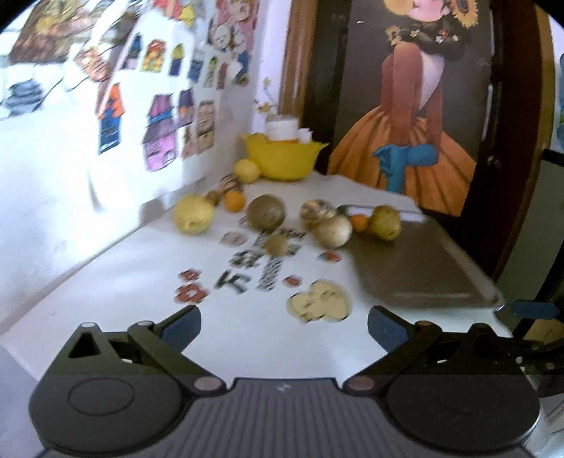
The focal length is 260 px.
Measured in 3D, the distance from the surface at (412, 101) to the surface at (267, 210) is 31.6 inches.
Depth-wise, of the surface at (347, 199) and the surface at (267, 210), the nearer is the surface at (267, 210).
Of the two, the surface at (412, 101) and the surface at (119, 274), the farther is the surface at (412, 101).
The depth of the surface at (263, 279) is 10.8 inches.
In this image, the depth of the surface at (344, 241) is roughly 13.5 inches.
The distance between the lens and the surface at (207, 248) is 12.4 inches.
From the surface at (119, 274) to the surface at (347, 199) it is 18.9 inches.
